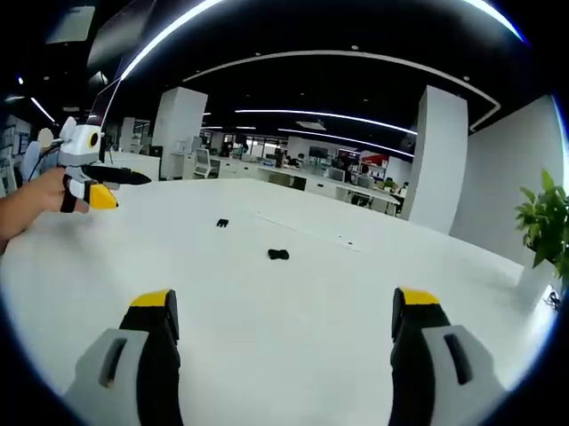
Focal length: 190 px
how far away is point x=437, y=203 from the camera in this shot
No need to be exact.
180 cm
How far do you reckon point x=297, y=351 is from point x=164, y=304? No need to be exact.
13 cm
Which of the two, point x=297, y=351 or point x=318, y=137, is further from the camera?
Point x=318, y=137
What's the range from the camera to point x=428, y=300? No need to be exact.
7 cm
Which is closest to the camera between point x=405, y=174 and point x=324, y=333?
Point x=324, y=333
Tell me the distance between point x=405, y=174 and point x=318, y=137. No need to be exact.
280 cm
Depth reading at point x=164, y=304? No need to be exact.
7 cm
